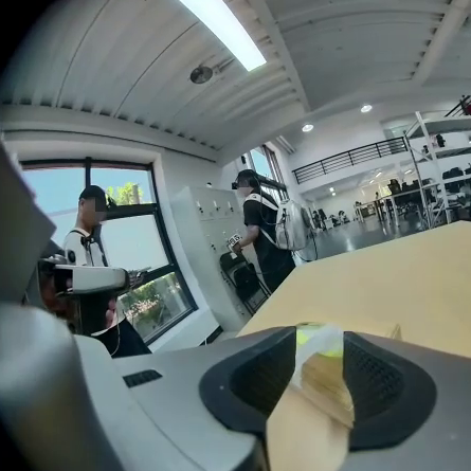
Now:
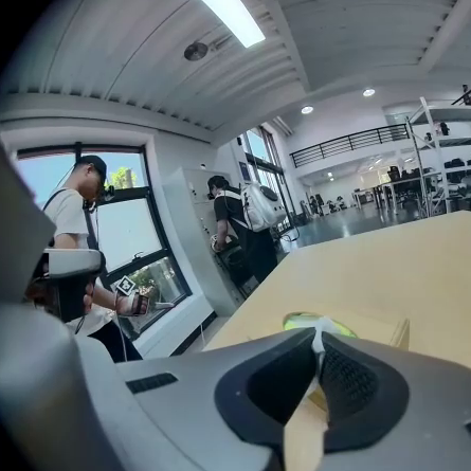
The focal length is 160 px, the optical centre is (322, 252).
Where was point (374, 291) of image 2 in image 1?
[377, 301]
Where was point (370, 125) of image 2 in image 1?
[369, 140]
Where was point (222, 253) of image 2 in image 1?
[228, 269]
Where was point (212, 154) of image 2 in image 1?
[217, 172]
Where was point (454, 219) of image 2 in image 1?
[455, 229]
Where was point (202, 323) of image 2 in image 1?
[208, 337]
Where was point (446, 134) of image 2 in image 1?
[442, 146]
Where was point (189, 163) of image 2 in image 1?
[196, 181]
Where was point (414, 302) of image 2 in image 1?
[414, 309]
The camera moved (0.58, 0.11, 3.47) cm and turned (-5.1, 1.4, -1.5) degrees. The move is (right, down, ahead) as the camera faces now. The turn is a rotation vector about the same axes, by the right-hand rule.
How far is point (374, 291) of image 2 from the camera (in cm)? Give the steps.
Match in image 1: (377, 301)
Lens distortion: small
Without the rotation = (377, 301) rotated by (5.1, -1.4, 1.5) degrees = (370, 287)
Parallax in x = 370 - 374 = -4 px, too small to triangulate
Estimated depth ≈ 34.5 cm
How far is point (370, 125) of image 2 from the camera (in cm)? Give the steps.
Match in image 1: (369, 140)
Lens distortion: too large to triangulate
Estimated depth ≈ 484.1 cm
